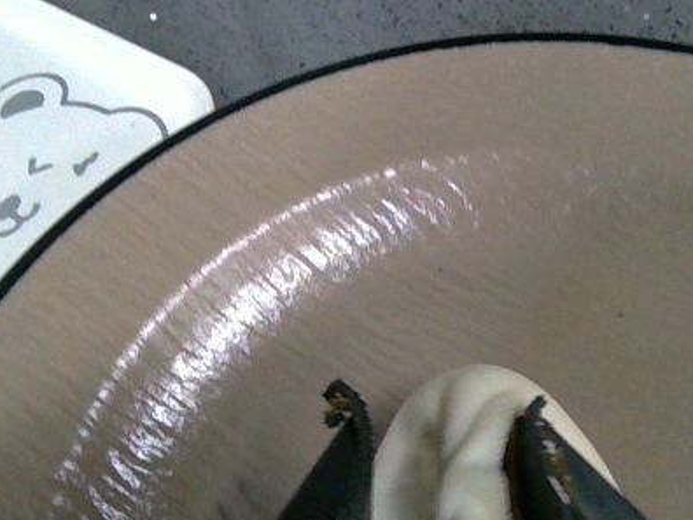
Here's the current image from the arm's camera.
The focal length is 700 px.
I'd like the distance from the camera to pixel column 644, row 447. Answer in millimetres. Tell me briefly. From where the picture was taken, pixel column 644, row 447 is about 126 mm away.
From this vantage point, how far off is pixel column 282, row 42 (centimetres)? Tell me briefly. The estimated depth of pixel column 282, row 42 from the camera is 26.7 cm.
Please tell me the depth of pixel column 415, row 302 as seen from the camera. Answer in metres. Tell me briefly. In this image, the depth of pixel column 415, row 302 is roughly 0.158 m.
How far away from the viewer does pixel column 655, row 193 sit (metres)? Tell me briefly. The distance from the camera to pixel column 655, row 193 is 0.151 m.
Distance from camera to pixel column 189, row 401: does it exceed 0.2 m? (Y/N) N.
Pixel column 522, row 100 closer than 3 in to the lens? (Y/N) N.
